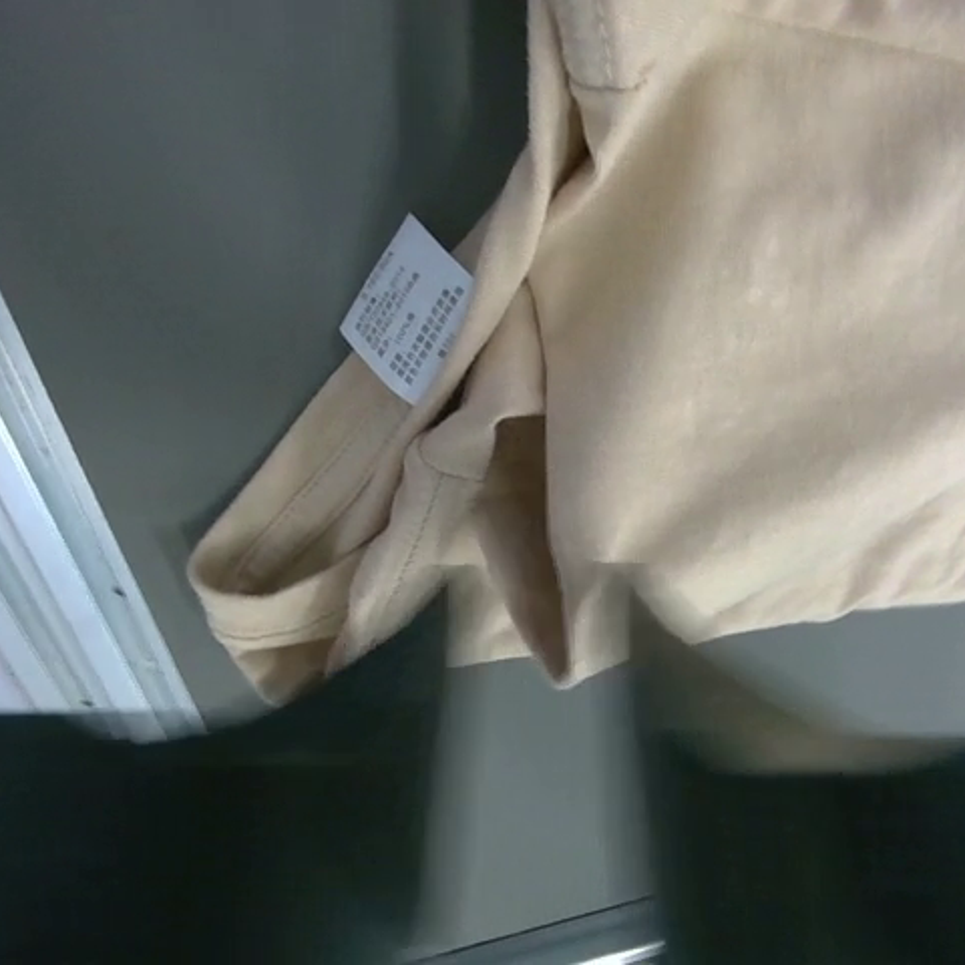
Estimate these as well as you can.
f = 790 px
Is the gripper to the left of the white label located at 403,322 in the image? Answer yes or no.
No.

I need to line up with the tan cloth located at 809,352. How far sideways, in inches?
Right by 2.6in.

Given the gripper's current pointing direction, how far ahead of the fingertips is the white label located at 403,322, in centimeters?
5.0cm.

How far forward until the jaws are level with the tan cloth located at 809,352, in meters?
0.064m.

